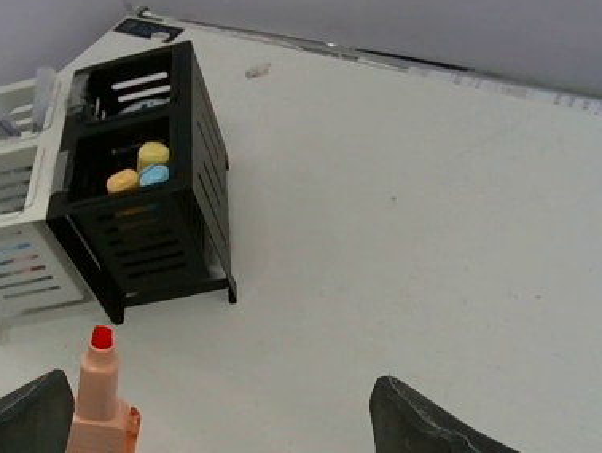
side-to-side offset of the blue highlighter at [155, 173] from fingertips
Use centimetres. left: 5.9 centimeters
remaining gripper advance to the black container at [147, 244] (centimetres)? 26.3 centimeters
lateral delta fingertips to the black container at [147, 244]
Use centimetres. left: 7.0 centimeters
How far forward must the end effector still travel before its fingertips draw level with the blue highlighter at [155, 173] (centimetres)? 27.2 centimeters
